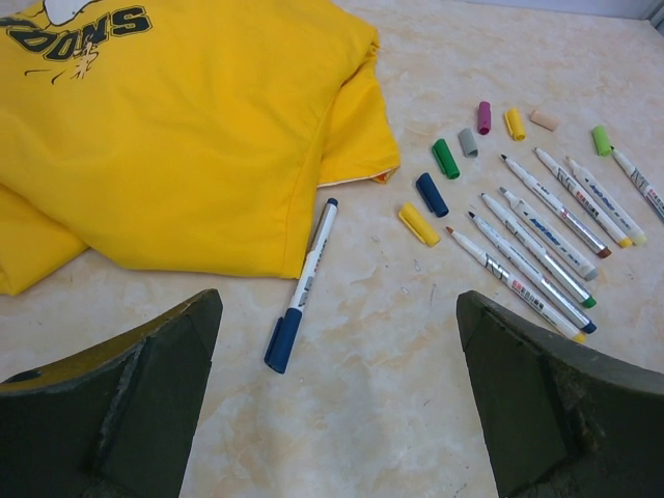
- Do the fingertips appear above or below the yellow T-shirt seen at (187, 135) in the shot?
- below
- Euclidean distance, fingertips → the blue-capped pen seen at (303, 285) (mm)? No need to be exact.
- 130 mm
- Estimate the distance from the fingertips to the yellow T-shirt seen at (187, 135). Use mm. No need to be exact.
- 182 mm
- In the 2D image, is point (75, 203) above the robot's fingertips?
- yes
